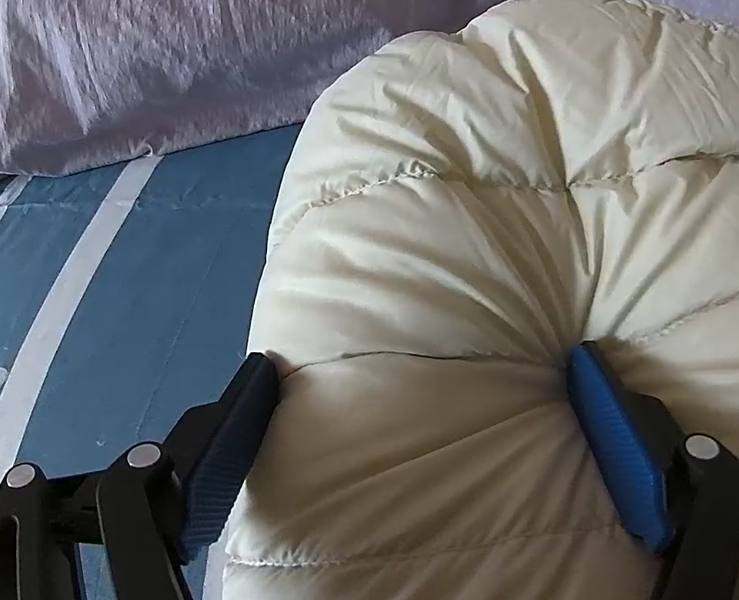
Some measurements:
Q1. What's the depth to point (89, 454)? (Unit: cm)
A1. 15.4

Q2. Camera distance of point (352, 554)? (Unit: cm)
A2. 7.8

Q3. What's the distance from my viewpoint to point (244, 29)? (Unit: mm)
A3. 219

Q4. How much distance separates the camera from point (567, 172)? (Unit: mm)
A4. 107

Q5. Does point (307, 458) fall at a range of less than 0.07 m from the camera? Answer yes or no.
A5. No.

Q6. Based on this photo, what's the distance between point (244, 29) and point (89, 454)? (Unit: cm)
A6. 21.9

